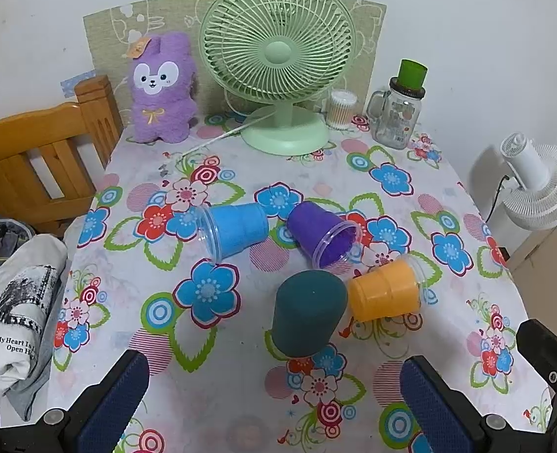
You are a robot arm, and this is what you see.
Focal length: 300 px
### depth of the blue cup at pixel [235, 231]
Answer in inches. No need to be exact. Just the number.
14

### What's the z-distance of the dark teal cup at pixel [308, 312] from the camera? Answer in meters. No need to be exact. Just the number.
0.24

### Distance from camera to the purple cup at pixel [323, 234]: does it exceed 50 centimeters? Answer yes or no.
No

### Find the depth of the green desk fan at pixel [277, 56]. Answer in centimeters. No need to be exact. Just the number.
36

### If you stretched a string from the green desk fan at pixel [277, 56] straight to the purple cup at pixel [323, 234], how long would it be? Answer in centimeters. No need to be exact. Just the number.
25

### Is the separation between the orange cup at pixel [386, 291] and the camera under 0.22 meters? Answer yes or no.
No

